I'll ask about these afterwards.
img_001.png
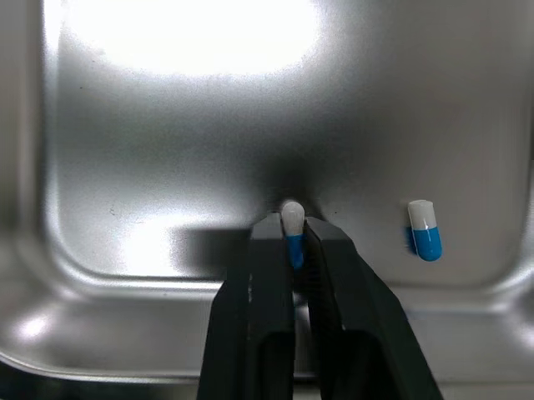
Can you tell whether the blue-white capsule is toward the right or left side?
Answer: right
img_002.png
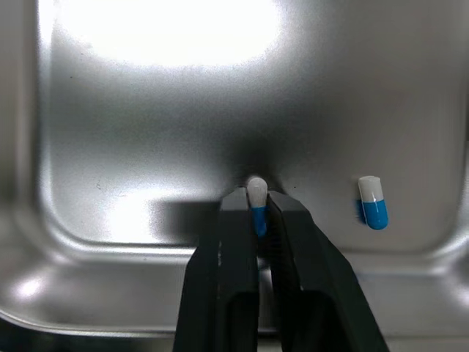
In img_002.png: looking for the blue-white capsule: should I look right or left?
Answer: right
